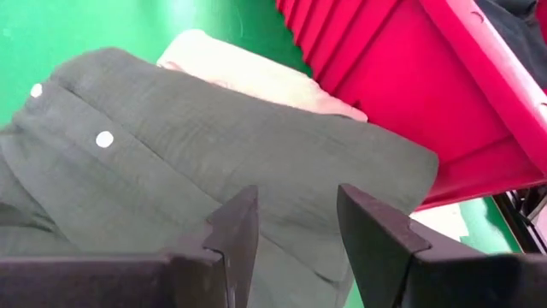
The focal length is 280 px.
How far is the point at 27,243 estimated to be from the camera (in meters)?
0.190

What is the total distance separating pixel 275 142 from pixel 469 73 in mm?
136

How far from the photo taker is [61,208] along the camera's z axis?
185mm

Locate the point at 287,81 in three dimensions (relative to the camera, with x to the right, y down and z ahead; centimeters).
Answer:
(1.6, -7.9, 29.9)

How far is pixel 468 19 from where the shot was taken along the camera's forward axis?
0.160 m

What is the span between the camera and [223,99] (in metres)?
0.221

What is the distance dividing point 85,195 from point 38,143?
58 millimetres

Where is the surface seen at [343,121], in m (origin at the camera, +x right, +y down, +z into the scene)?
(0.055, -0.026, 0.217)

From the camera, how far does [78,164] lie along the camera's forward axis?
194 mm

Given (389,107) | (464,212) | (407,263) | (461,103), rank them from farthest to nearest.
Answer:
(464,212) > (389,107) > (461,103) > (407,263)

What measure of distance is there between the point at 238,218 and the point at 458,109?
0.191m

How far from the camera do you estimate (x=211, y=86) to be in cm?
22.9

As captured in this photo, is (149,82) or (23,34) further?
(23,34)

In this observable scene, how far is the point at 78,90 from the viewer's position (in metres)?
0.221

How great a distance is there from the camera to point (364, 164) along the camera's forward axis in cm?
20.1

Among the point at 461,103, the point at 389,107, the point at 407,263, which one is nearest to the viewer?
the point at 407,263

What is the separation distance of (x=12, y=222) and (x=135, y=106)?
116 mm

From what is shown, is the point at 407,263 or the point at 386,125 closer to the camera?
the point at 407,263

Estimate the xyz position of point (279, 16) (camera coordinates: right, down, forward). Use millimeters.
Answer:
(9, -204, 408)

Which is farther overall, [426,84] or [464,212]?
[464,212]

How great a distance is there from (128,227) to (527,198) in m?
0.479

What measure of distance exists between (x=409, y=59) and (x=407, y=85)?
0.85 inches

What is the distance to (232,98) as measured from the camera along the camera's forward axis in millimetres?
222
